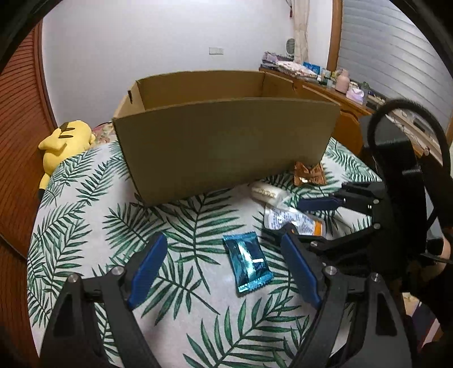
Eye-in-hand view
I'm curious how wide the blue foil packet located at x=248, y=262 is. In millimetres, please. Approx. 33 mm.
How do the blue foil packet located at x=248, y=262 and the wooden desk located at x=317, y=87 compare, which is closer to the camera? The blue foil packet.
What's the spatial distance between the small white packet located at x=266, y=192 and the wooden desk located at x=317, y=87? In millimetres, please. Approx. 1558 mm.
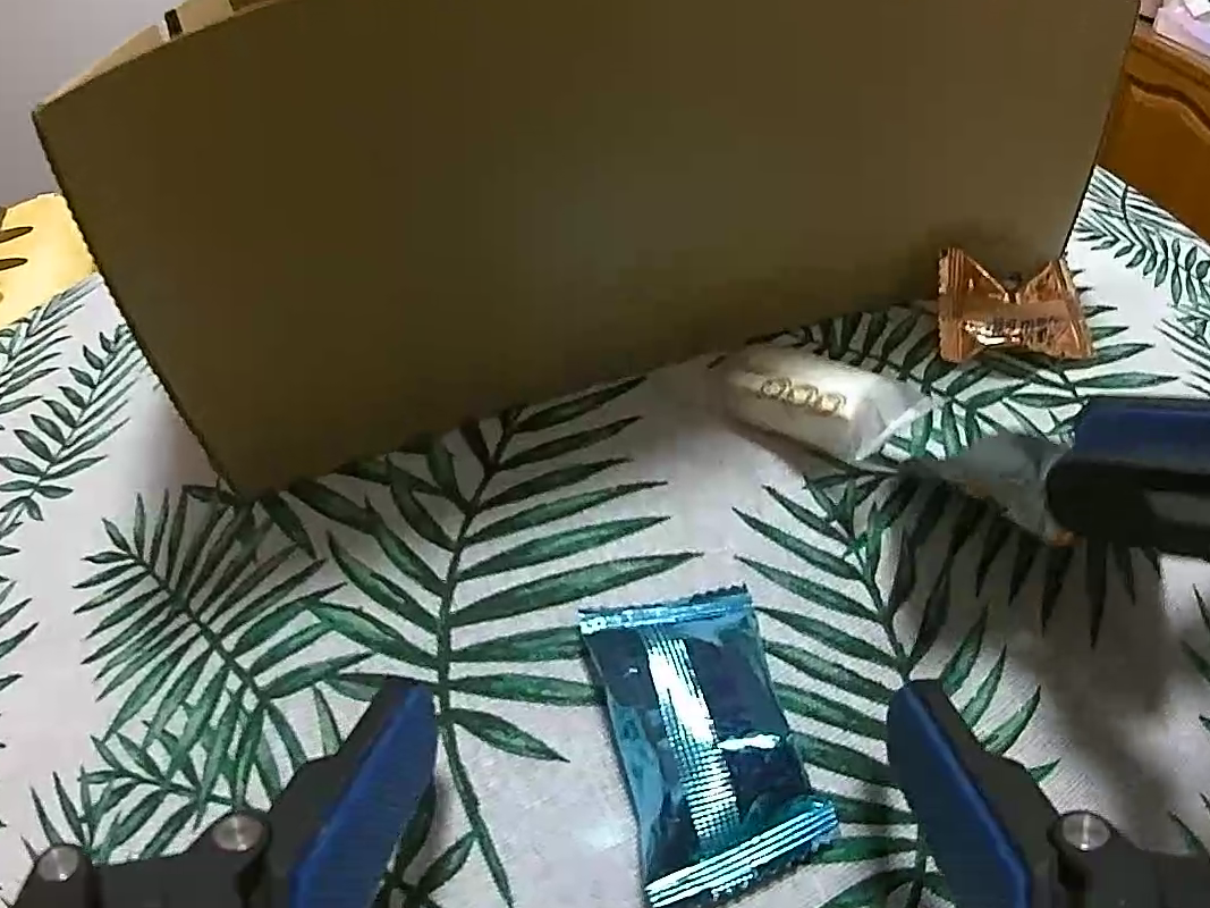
I'm curious how wide the shiny blue pack located at x=702, y=748 is. In millimetres, please. Approx. 32 mm.
How do the box located at x=583, y=181 and the cloth located at x=470, y=884 compare, which is closer to the camera? The cloth.
What's the spatial distance between the white pack located at x=810, y=402 and the cloth located at x=470, y=884? In millimetres, please. Approx. 131 mm.
